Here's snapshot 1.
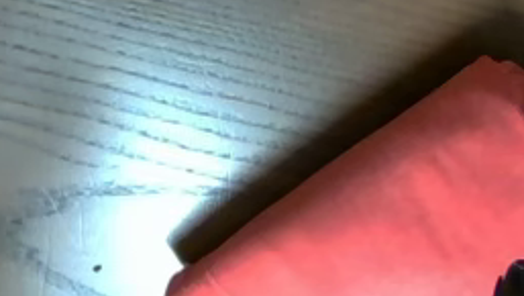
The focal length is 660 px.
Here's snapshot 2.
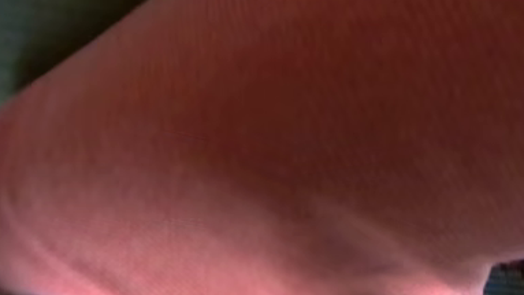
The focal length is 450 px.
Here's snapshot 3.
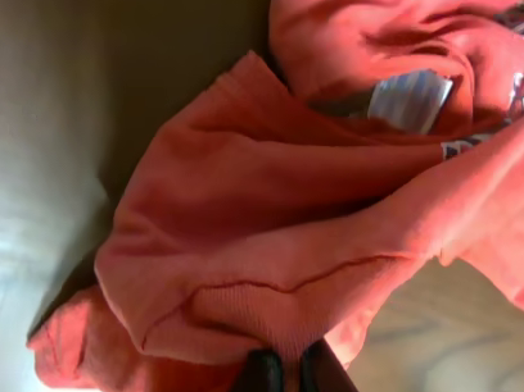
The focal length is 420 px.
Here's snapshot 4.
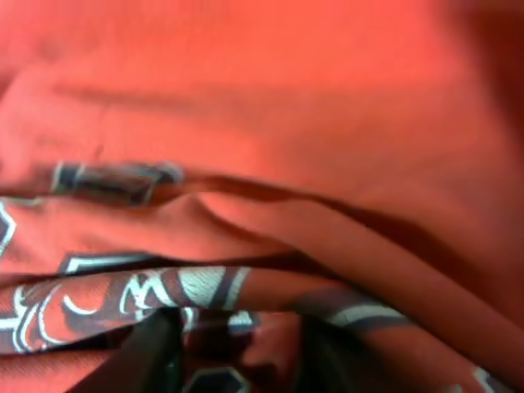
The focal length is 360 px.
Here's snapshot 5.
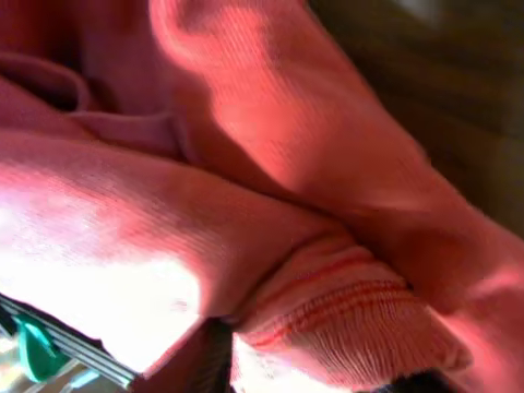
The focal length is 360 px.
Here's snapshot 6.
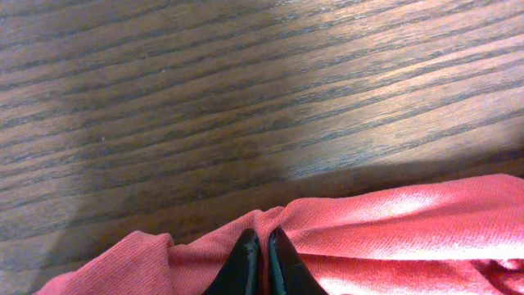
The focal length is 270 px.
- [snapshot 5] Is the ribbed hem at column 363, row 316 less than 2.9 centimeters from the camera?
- no
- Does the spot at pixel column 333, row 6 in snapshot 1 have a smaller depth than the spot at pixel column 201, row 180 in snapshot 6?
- no
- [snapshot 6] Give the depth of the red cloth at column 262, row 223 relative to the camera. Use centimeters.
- approximately 9.5 centimeters
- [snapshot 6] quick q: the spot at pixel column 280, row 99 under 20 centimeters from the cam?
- yes
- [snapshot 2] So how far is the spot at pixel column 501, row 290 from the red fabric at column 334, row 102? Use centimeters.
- approximately 5.8 centimeters
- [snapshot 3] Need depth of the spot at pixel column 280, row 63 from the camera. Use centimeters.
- approximately 18.8 centimeters
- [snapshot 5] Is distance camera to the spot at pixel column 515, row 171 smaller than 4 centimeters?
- no
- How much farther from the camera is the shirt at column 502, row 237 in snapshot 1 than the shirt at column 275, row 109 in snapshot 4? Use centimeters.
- 14.3 centimeters
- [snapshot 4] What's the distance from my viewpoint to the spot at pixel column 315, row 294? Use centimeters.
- approximately 8.4 centimeters
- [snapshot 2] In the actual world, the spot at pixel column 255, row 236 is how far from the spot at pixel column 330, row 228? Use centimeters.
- approximately 1.1 centimeters
